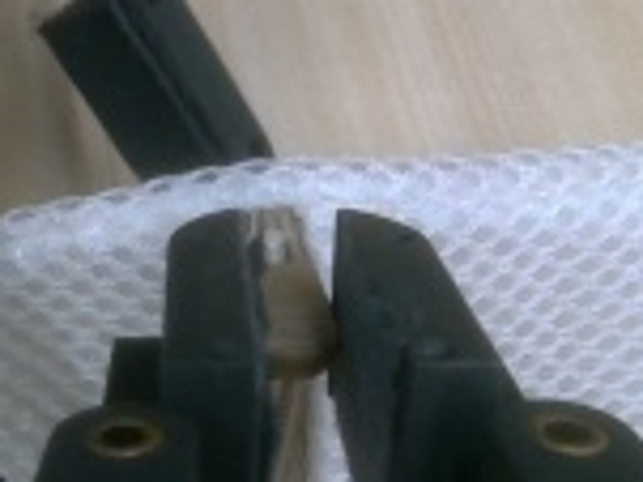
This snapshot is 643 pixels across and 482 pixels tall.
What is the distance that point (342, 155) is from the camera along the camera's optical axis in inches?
6.44

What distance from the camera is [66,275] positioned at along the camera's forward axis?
0.12 metres

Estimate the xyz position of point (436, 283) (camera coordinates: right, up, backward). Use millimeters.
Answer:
(10, -4, -87)

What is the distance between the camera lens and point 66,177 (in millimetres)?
160

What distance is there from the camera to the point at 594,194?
16.4 centimetres

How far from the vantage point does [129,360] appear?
84 millimetres

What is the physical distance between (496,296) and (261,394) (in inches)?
3.42

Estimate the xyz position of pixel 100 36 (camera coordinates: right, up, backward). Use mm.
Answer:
(-32, 30, -131)

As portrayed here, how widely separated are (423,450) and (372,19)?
115mm

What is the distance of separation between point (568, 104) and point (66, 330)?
0.326ft

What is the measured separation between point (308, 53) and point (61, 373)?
3.12 inches

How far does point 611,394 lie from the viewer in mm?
153

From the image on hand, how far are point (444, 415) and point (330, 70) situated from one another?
0.345 feet

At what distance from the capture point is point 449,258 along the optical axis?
15.7 cm

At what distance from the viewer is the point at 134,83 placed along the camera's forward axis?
0.424 ft

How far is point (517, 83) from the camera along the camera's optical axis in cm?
17.2

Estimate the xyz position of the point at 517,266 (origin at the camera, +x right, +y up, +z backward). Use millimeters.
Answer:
(32, -4, -159)
